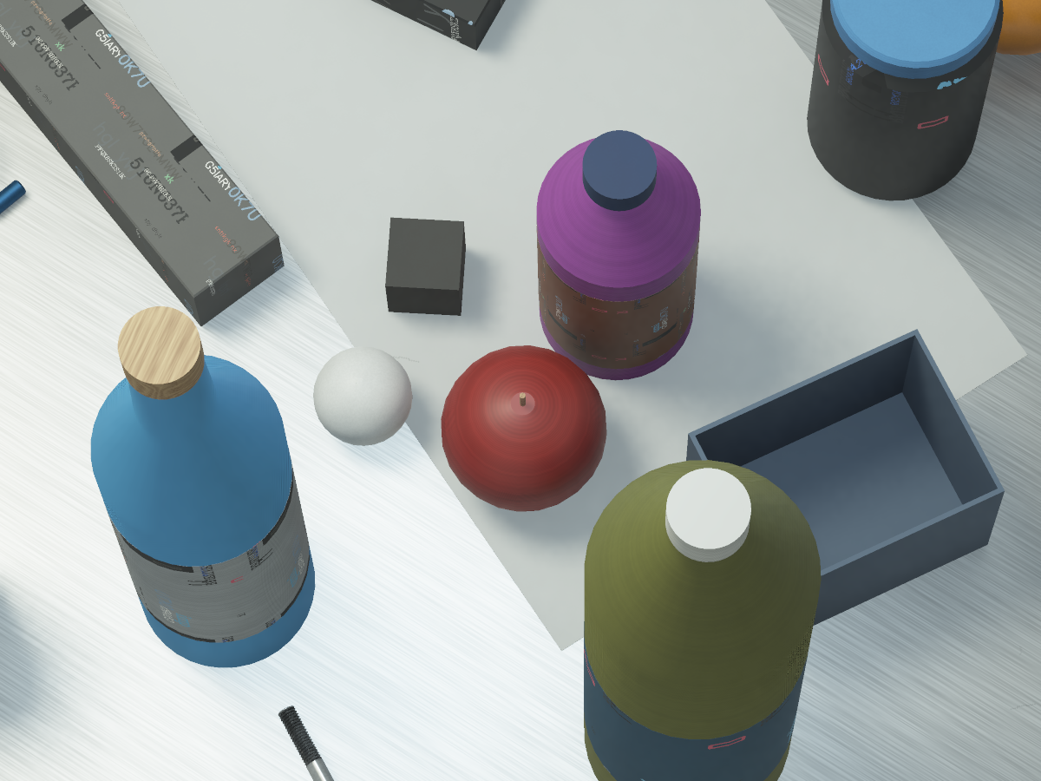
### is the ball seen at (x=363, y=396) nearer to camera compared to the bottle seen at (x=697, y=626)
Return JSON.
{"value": false}

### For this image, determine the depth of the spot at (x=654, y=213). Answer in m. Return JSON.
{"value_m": 1.67}

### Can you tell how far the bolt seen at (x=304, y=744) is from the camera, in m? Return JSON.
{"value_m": 1.73}

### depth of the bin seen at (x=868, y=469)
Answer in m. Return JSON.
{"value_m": 1.77}

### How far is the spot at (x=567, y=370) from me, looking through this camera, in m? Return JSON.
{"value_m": 1.73}

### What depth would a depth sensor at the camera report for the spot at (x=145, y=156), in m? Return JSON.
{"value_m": 1.79}

